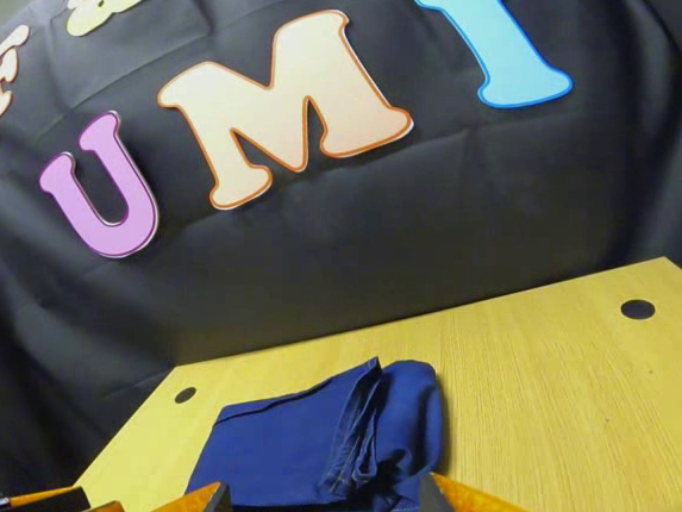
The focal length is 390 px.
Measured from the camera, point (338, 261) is 26.8 inches away.
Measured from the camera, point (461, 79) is 21.0 inches away.
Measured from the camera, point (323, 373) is 24.7 inches away.
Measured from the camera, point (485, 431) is 14.9 inches away.
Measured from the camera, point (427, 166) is 23.4 inches away.
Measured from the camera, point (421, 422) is 15.5 inches away.
